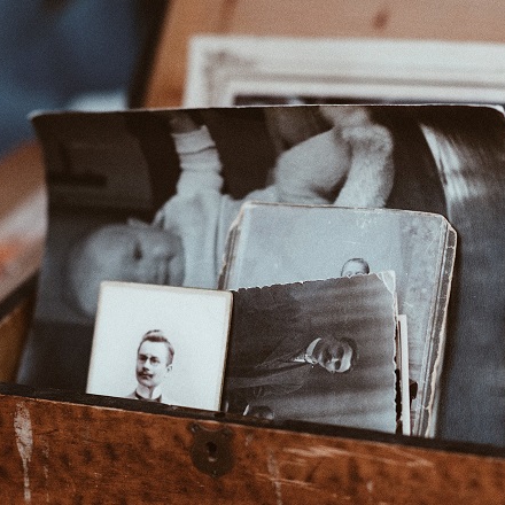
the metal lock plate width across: 18 mm
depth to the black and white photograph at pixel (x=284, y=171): 619 mm
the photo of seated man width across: 71 mm
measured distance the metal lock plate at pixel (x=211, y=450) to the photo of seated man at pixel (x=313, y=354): 74 mm
